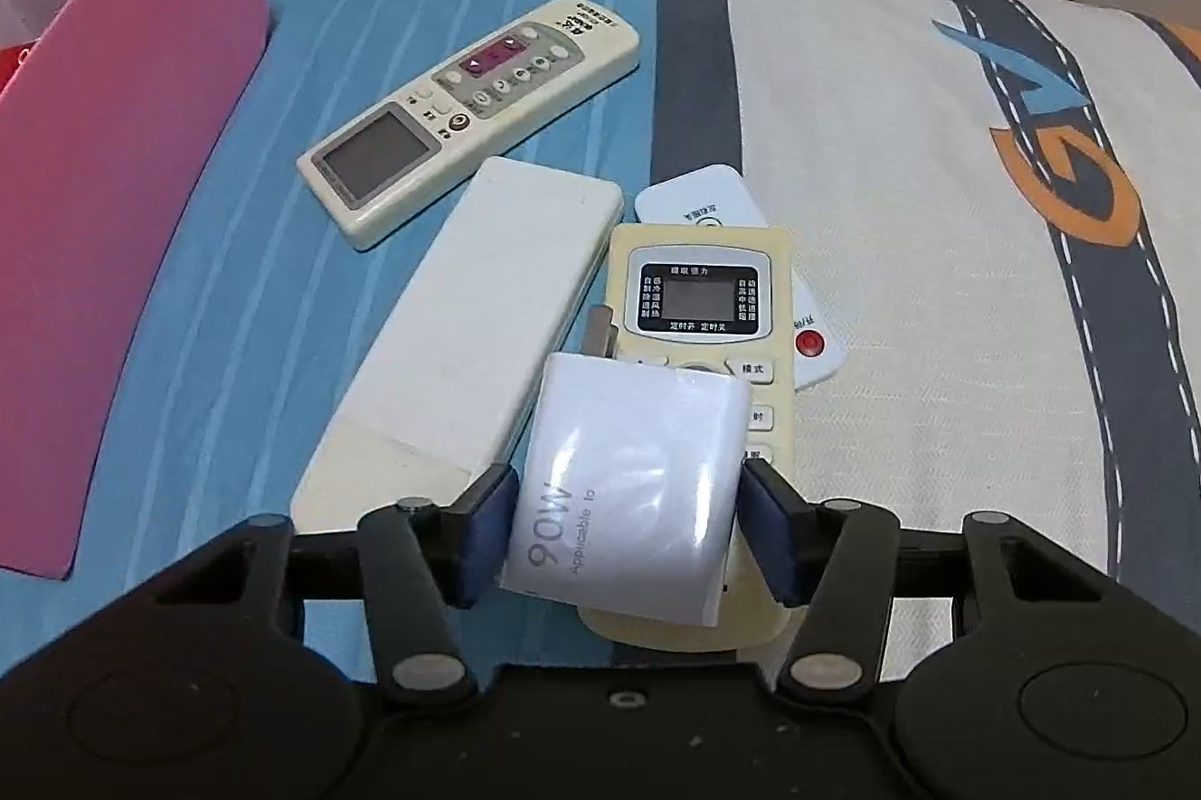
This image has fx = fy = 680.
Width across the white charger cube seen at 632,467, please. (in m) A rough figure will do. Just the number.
0.04
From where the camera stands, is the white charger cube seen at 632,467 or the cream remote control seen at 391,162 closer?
white charger cube
